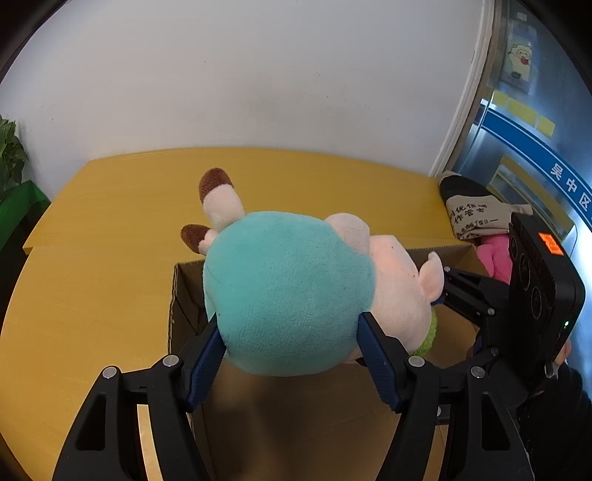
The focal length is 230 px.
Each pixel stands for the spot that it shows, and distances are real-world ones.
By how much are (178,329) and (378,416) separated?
22.9cm

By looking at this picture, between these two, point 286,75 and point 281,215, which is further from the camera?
point 286,75

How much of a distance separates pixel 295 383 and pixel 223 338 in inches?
5.91

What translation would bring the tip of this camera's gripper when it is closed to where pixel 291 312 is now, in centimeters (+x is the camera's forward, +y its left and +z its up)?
(-2.9, 0.1, 0.8)

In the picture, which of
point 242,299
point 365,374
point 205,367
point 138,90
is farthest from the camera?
point 138,90

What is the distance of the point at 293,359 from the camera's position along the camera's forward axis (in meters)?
0.106

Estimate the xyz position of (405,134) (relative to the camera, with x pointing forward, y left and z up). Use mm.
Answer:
(681, -419, 446)

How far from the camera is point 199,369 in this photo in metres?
0.072

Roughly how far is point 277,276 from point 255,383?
0.161m

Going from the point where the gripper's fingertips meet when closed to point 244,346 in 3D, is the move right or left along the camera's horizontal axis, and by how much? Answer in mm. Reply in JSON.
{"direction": "left", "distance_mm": 23}

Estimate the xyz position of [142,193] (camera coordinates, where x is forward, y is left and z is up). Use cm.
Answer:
(39.0, 31.8, 12.9)

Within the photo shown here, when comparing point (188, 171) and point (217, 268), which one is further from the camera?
point (188, 171)

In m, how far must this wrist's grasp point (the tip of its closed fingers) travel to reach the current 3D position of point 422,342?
0.100

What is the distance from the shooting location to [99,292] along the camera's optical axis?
23.0cm

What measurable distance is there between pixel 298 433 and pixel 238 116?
2.314 ft

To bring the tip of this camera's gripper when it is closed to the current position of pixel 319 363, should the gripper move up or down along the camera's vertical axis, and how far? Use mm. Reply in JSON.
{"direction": "down", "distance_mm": 24}

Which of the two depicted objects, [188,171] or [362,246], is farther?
[188,171]

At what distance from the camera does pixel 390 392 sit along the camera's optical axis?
0.065 m

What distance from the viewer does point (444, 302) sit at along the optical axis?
156 mm

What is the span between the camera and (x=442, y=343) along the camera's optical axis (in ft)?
0.893

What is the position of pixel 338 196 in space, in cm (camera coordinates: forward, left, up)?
(50.4, -10.6, 13.4)

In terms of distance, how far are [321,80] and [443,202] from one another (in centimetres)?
56.9

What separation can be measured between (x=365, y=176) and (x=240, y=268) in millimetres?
622

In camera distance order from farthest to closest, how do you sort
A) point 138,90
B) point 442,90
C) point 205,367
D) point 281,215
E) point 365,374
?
point 442,90 > point 138,90 > point 365,374 > point 281,215 > point 205,367

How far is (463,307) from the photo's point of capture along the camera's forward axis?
14.0 cm

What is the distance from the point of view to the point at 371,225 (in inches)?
17.75

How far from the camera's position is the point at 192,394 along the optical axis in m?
0.061
